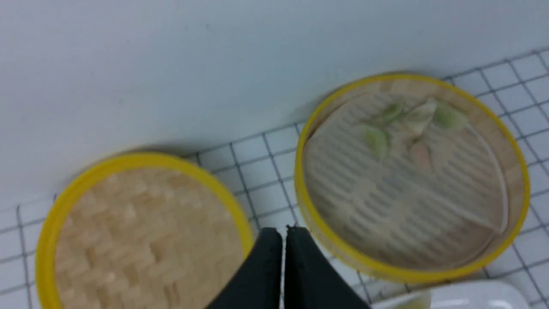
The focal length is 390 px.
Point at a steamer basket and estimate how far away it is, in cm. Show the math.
Position in the image: (418, 87)
Opposite edges: (295, 178), (528, 178)
Size in pixels = 528 - 295 = 233 px
Actual size ≈ 26.1 cm
Depth = focal length * actual size / size in pixels = 390 * 26.1 / 233 = 43.7 cm
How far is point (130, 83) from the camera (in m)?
0.329
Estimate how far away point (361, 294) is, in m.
0.447
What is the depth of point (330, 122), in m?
0.477
